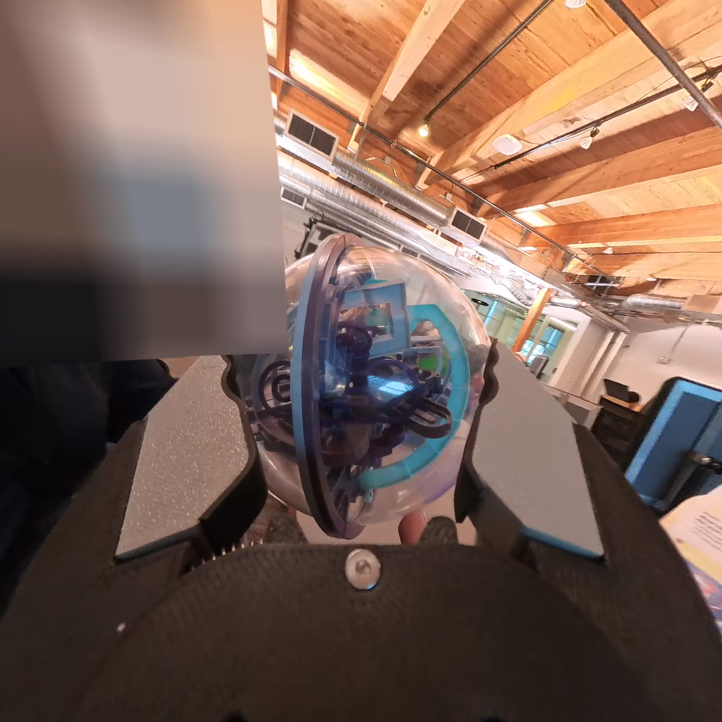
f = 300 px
How far is the wooden ceiling @ (547, 117) from where the picture was taken? -> 8.7 feet.
Q: distance between the blue partition @ (672, 441) and the wooden ceiling @ (547, 117)? -> It's about 10.5 feet.
Tell me the distance between the maze ball @ (371, 390) and the surface at (313, 129). -> I get 16.1 feet.
